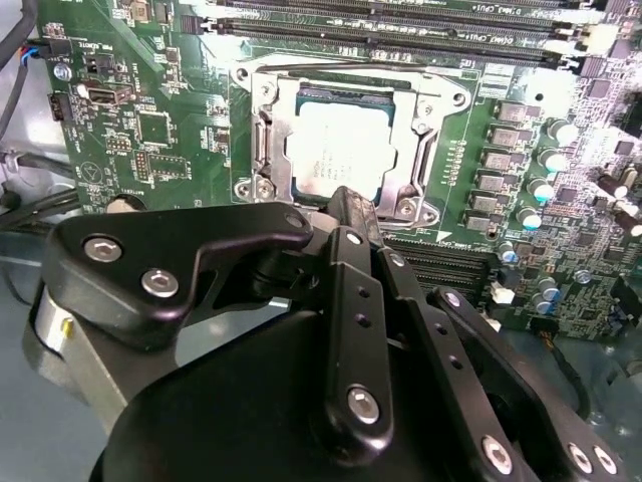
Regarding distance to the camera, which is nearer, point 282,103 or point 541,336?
point 282,103

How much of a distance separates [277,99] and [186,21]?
51 mm

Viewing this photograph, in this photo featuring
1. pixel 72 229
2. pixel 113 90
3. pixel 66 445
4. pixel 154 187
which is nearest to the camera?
pixel 72 229

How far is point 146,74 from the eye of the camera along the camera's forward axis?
18.3 cm

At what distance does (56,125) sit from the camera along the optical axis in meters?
0.219

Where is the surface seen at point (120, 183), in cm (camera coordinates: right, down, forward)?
(-10.8, -3.0, 21.5)

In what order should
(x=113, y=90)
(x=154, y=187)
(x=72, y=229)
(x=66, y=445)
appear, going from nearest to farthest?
(x=72, y=229) < (x=66, y=445) < (x=113, y=90) < (x=154, y=187)

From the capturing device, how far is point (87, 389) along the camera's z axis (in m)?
0.071

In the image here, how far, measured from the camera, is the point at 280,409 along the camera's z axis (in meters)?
0.067

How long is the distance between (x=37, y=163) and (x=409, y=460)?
10.20 inches

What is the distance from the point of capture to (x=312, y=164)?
185mm

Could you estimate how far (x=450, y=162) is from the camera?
18.3cm

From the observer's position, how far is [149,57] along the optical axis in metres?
0.179

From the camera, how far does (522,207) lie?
0.189 metres

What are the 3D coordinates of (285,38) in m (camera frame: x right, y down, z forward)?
(-0.014, -0.083, 0.165)

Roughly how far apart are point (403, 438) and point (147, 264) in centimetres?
5.7

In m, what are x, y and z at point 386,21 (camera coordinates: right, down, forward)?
(0.027, -0.086, 0.156)

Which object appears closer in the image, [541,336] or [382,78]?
[382,78]

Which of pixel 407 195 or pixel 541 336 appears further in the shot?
pixel 541 336

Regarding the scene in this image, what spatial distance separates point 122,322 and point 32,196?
0.235 meters

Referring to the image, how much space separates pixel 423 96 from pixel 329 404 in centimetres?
14.0

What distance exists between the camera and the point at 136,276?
0.239 ft

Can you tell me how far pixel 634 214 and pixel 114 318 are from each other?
0.704 ft
